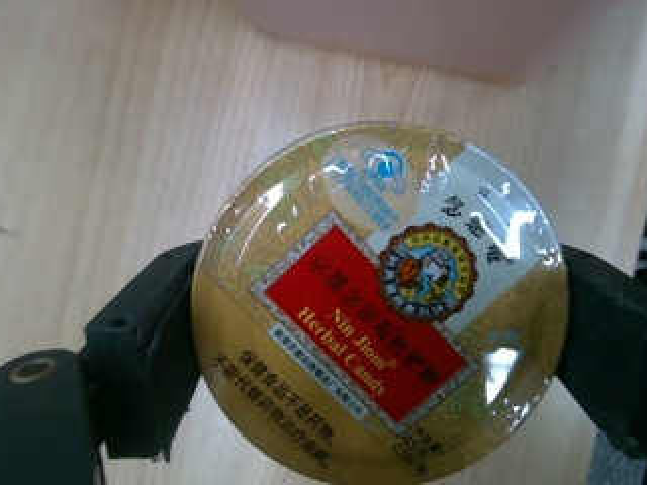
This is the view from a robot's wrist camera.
Point to the herbal candy tin, then give the depth in inches.
=> column 381, row 304, 2.7 inches
How far off is the surface at column 292, row 29 from the surface at column 405, row 69 in inches?
=> 2.2 inches.
